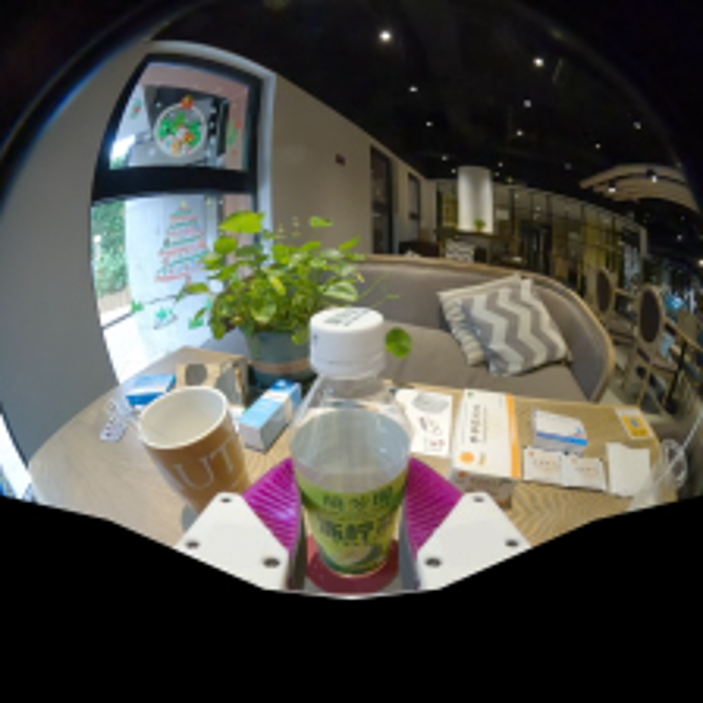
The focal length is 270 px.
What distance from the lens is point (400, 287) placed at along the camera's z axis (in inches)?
51.83

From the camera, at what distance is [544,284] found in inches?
42.05

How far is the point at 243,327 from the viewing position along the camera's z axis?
0.40 meters

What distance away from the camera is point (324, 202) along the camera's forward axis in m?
2.17

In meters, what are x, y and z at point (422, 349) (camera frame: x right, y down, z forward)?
(0.282, 0.000, 1.102)

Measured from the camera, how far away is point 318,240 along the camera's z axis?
2.21 m

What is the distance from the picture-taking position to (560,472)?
24.6 cm

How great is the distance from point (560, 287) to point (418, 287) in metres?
0.73

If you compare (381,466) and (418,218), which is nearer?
(381,466)

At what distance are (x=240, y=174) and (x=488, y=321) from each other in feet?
5.40

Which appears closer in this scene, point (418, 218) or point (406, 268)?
point (406, 268)

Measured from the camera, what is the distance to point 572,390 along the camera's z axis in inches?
29.64

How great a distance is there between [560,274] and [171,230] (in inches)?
252.13

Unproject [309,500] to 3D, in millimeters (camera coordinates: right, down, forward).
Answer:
(-20, 67, 108)

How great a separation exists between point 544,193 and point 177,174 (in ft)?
20.34

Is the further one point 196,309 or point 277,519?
point 196,309

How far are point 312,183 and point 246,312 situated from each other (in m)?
2.05

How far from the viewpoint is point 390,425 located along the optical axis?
10.1 centimetres

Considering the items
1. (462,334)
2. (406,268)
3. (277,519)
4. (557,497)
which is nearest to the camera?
(277,519)

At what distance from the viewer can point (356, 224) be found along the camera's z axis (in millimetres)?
2860

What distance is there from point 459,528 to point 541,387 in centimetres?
96.7

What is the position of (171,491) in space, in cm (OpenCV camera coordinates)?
(-22.0, 17.1, 24.1)

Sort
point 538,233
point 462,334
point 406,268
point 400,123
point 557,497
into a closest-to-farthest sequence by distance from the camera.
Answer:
point 557,497 < point 462,334 < point 406,268 < point 400,123 < point 538,233
